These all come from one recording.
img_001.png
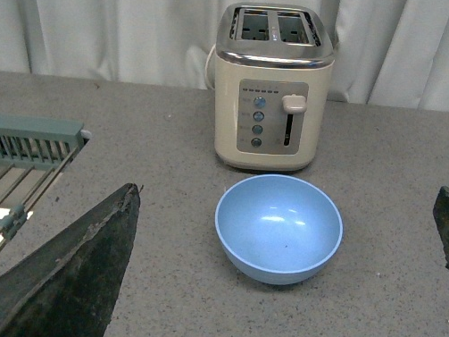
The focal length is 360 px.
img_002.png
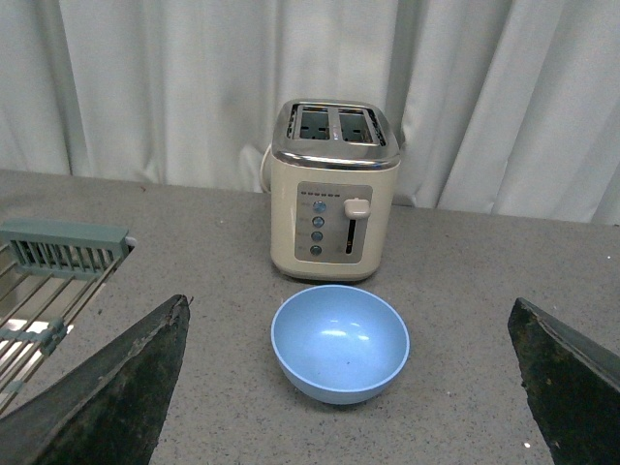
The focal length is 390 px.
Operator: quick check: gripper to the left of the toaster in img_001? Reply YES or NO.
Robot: YES
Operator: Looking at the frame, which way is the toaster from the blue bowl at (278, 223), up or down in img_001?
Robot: up
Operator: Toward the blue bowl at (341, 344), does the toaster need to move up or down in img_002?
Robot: down
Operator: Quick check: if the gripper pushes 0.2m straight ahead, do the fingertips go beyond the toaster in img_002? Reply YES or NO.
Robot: NO
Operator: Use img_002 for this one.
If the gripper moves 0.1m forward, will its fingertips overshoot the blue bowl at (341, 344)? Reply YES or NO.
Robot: NO
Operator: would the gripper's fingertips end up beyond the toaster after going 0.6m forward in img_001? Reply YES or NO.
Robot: YES
